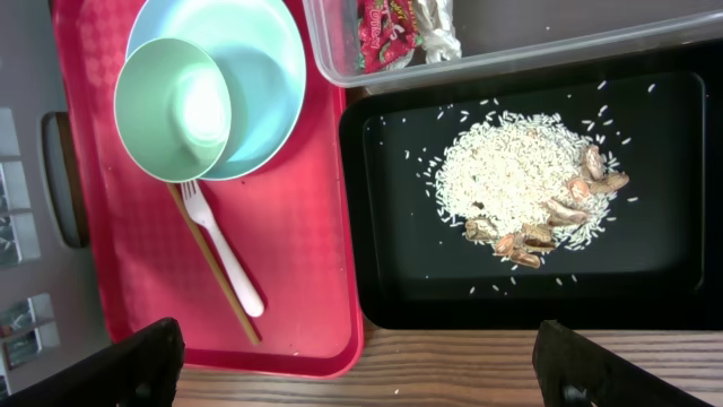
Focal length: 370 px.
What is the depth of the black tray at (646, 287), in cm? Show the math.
True size ≈ 26.1 cm
Edges: (347, 185), (704, 185)
Size in the image = 704 - 347 = 357 px
Distance = focal length × true size / size in the image = 370 × 26.1 / 357 = 27.1 cm
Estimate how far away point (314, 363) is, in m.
0.359
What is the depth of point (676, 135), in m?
0.260
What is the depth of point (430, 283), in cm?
32.2
